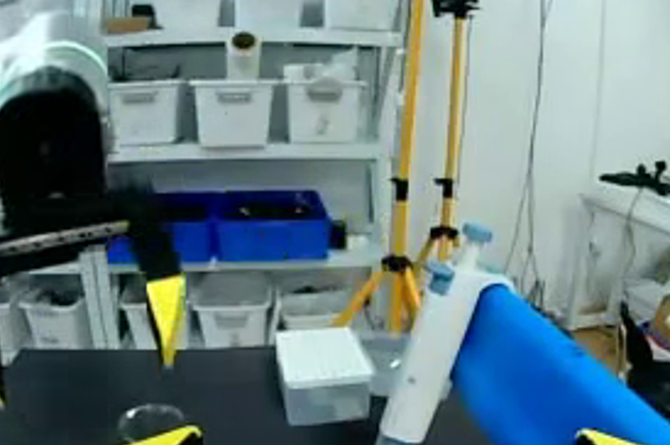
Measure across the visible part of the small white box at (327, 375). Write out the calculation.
Real size ≈ 10.8 cm
Edge pixels: (280, 380), (372, 371)
Size in the image = sqrt((372 - 280)^2 + (380 - 371)^2) = 92 px
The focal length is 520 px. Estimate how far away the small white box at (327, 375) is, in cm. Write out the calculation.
Distance from the camera = focal length * real size / size in the image = 520 * 10.8 / 92 = 61.0 cm
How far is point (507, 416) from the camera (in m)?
0.249
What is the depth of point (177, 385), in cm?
64.3
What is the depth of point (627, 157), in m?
2.776
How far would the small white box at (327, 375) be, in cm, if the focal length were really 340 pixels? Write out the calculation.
Distance from the camera = focal length * real size / size in the image = 340 * 10.8 / 92 = 39.9 cm
